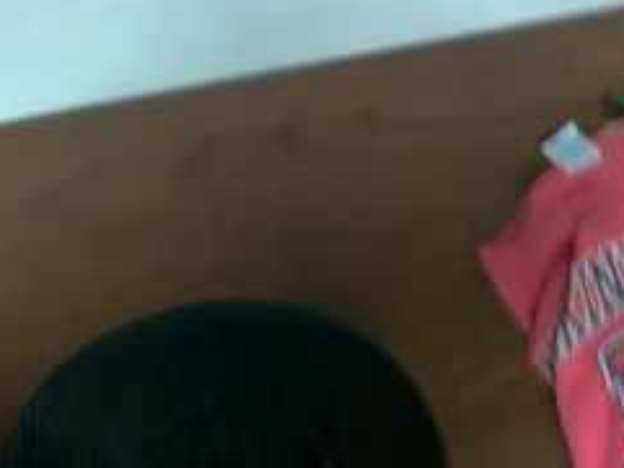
**Question:** I'd like the distance from the camera to the surface at <480, 164>. I need it in cm. No need to be exact. Don't use digits.
**Answer:** Seventy-four centimetres.

**Question:** How far away from the viewer does the surface at <363, 231> sit (cm)? No need to be exact. Don't use digits.
**Answer:** Seventy-one centimetres.

**Question:** Along the viewing direction, how far away is the surface at <27, 115> (cm)? No need to be exact. Don't use digits.
**Answer:** Seventy-eight centimetres.

